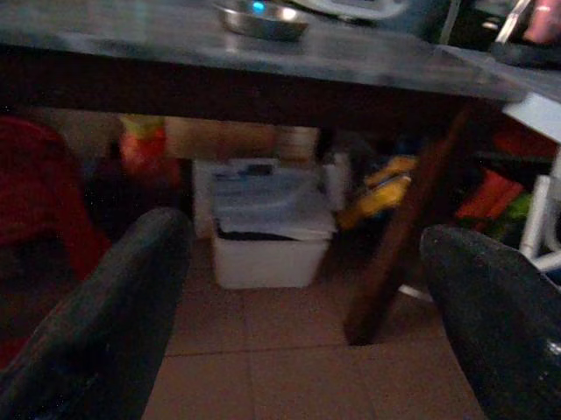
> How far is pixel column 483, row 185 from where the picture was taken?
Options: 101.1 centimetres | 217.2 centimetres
101.1 centimetres
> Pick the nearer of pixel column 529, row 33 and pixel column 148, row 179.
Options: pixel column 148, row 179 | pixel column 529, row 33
pixel column 529, row 33
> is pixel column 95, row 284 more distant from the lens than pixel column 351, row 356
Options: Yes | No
No
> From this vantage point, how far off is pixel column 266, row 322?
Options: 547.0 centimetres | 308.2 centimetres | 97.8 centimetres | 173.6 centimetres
97.8 centimetres
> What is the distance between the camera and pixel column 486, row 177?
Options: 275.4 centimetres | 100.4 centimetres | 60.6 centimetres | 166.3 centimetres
100.4 centimetres
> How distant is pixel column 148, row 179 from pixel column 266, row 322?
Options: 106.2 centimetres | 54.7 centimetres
54.7 centimetres
